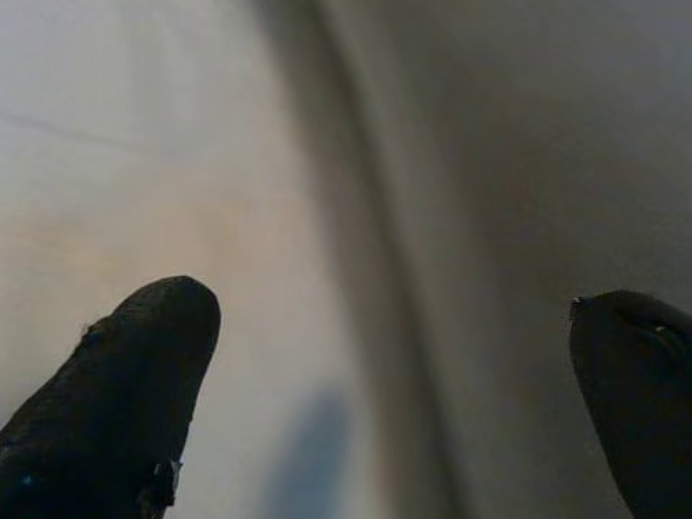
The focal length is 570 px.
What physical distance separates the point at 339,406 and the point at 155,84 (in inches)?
4.76

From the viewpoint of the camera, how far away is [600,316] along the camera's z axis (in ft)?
0.299

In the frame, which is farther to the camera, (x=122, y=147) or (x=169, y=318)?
(x=122, y=147)

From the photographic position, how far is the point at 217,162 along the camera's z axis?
0.189 meters

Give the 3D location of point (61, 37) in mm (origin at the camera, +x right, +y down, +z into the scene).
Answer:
(-86, -67, 172)

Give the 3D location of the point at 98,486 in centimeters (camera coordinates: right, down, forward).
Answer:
(-2.6, 2.4, 6.0)

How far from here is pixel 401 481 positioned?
7.39 inches

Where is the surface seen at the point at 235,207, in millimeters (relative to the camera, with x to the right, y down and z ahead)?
(-36, -17, 187)

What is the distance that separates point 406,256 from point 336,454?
2.98 inches

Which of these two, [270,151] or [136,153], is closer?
[136,153]

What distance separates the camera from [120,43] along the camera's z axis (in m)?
0.184

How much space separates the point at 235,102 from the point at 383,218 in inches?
2.69

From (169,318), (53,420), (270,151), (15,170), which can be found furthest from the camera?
(270,151)

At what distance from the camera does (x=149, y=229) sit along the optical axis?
0.165 meters

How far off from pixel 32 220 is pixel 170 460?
102 mm

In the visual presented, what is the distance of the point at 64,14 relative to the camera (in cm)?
17.6

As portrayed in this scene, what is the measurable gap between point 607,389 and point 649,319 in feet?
0.045

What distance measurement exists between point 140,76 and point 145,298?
12.2 centimetres

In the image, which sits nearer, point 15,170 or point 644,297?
point 644,297

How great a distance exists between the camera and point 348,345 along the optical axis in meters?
0.194

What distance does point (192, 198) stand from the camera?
178 mm

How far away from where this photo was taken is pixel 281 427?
0.169m

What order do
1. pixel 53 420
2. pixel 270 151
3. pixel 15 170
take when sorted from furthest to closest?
pixel 270 151 > pixel 15 170 > pixel 53 420
